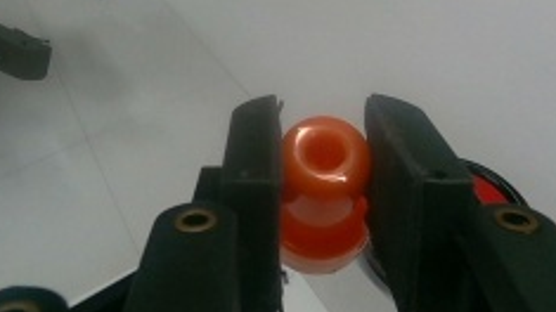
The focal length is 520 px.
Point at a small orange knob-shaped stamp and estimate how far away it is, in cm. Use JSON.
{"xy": [325, 152], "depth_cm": 9.8}
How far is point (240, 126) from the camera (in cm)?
9.3
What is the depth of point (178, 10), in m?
0.388
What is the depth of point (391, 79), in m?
0.299
